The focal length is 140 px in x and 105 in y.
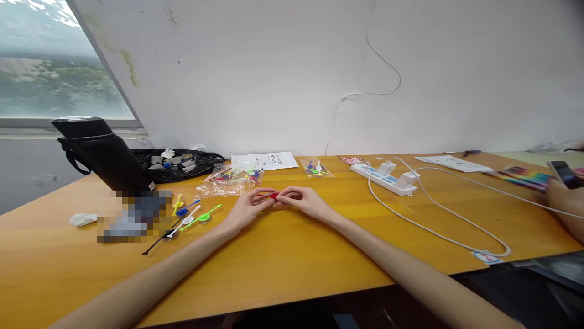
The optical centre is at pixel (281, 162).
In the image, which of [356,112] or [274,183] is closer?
[274,183]

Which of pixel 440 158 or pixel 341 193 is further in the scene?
pixel 440 158

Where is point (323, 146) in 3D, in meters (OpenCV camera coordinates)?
(0.204, -0.106, 0.708)

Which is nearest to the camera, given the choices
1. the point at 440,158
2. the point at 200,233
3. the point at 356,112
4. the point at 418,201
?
the point at 200,233

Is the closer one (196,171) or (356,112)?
(196,171)

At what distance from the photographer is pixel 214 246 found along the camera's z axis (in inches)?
9.99

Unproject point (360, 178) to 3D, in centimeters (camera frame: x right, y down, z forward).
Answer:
(29.2, 7.6, 53.9)

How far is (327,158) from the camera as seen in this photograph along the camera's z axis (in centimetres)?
74.1

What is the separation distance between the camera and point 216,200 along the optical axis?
39.2cm

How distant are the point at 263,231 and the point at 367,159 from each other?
692 mm

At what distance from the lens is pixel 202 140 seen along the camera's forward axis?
63.0cm

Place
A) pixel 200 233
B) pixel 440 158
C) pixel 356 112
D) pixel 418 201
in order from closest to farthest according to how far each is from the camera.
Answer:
pixel 200 233 → pixel 418 201 → pixel 356 112 → pixel 440 158

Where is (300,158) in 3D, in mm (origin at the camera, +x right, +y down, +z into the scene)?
(83, -28, 659)

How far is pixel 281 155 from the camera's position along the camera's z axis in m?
0.679

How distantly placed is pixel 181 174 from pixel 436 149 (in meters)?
1.310

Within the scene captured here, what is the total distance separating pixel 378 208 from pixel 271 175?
356 mm

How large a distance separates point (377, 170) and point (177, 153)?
82.4cm

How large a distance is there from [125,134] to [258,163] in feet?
2.153

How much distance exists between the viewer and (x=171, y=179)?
0.488m

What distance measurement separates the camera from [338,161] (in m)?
0.701

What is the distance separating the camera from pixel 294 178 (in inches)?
21.00

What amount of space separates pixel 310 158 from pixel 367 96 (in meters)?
0.409

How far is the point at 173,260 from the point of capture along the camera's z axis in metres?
0.218
